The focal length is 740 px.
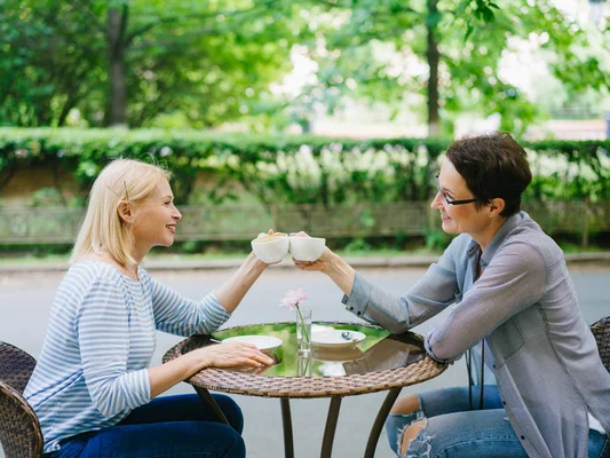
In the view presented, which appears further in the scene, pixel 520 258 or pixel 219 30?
pixel 219 30

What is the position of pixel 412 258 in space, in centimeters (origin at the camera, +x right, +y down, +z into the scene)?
(141, 38, 974)

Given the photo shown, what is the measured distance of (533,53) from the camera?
465 inches

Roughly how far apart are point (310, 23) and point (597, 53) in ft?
41.6

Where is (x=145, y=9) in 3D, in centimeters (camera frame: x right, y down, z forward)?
(-291, -401, 1359)

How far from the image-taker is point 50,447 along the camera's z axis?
231 cm

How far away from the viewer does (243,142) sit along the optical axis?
33.8ft

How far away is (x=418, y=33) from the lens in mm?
12545

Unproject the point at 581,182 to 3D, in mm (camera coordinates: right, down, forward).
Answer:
(4040, -676, 10880)

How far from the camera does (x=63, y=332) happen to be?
2.33 metres

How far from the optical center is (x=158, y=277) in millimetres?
8980

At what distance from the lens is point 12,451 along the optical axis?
7.48 feet

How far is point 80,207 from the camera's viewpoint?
10229 millimetres

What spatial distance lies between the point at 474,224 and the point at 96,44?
43.9ft

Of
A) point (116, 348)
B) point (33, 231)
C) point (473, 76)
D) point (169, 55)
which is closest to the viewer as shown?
point (116, 348)

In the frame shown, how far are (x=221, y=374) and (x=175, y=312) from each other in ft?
2.06

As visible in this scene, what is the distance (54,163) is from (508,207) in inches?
355

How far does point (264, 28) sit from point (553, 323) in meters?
10.9

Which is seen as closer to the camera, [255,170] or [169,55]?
[255,170]

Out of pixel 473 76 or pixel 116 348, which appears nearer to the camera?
pixel 116 348

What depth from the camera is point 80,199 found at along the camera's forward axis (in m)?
10.3

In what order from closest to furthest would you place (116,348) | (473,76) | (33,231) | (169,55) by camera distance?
(116,348), (33,231), (473,76), (169,55)

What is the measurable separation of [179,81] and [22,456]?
47.2 ft
